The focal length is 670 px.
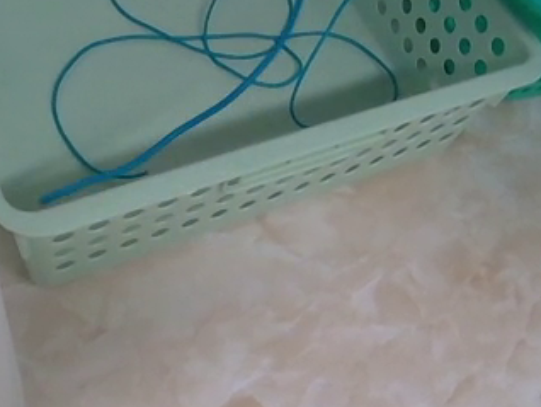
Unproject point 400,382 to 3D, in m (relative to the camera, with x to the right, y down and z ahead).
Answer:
(0.061, 0.085, 0.316)

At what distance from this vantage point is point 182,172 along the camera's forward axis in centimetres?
24.9

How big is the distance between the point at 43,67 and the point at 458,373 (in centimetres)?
26.4

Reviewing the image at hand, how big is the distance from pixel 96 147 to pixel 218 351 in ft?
0.401

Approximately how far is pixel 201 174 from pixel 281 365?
10.6 cm

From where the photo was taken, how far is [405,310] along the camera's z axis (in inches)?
13.20

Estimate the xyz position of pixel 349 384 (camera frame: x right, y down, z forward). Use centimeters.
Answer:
(3.7, 8.4, 30.9)

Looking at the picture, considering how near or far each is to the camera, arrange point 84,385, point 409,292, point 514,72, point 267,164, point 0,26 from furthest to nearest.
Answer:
point 0,26 → point 409,292 → point 514,72 → point 84,385 → point 267,164

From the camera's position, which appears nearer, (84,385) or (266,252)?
(84,385)

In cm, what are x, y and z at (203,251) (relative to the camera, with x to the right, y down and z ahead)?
(-3.3, 2.4, 32.6)

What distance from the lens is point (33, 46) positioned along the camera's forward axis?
0.362 metres

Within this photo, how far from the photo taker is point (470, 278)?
35.3 cm

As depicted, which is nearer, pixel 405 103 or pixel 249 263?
pixel 405 103

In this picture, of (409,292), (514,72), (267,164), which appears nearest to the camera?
(267,164)

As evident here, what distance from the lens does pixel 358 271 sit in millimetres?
340

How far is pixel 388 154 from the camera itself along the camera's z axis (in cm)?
34.7

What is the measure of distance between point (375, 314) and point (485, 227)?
0.087 m

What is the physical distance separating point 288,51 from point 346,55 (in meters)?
0.035

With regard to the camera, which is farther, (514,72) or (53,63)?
(53,63)

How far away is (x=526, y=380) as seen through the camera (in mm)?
331

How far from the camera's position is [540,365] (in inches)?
13.28

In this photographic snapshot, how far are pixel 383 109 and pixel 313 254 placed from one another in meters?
0.086

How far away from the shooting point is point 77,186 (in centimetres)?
32.3
